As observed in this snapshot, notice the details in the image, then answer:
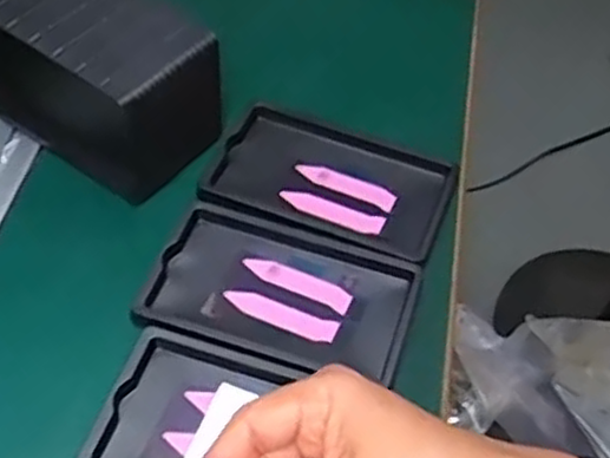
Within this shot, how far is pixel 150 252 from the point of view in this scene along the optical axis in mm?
519

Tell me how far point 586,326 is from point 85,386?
43.9cm

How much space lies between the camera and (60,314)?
0.50 meters

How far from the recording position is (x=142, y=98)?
486 mm

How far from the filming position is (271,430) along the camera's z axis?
13.45 inches

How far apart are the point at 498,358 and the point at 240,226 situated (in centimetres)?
27.6

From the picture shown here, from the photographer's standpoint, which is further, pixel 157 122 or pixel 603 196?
pixel 603 196

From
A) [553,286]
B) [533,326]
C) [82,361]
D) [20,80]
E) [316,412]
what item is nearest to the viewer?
[316,412]

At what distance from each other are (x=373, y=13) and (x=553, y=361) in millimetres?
338

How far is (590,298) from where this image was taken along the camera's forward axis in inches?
53.74

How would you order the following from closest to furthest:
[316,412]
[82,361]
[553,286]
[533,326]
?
[316,412] < [82,361] < [533,326] < [553,286]

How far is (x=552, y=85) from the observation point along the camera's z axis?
183.7 centimetres

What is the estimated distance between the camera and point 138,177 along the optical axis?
0.52 metres

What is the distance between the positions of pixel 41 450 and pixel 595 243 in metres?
1.19

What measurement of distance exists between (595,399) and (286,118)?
0.36m

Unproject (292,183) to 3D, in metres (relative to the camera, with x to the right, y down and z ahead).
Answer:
(-0.009, -0.032, 0.573)

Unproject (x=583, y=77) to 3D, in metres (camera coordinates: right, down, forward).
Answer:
(0.571, -0.311, 1.671)

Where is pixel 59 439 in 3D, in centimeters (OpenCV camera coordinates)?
(-13.3, 11.4, 45.0)

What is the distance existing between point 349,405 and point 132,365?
0.563ft

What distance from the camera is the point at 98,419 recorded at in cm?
44.7

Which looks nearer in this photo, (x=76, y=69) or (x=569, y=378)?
(x=76, y=69)

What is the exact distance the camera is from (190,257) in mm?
525
